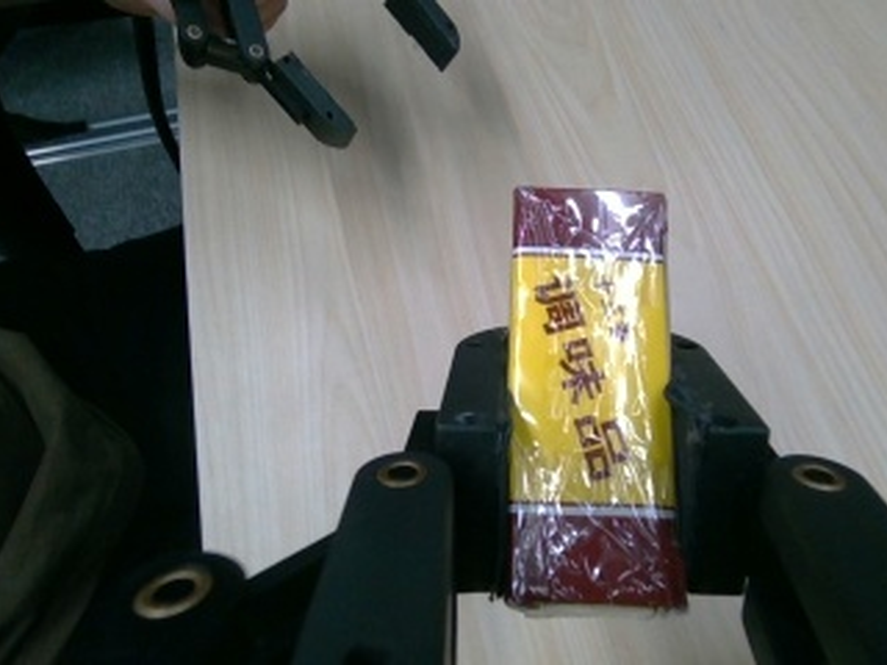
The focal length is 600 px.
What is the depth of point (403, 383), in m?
0.287
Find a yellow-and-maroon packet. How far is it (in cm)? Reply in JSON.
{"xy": [594, 541], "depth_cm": 7.9}
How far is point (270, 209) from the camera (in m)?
0.332
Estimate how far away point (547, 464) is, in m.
0.083
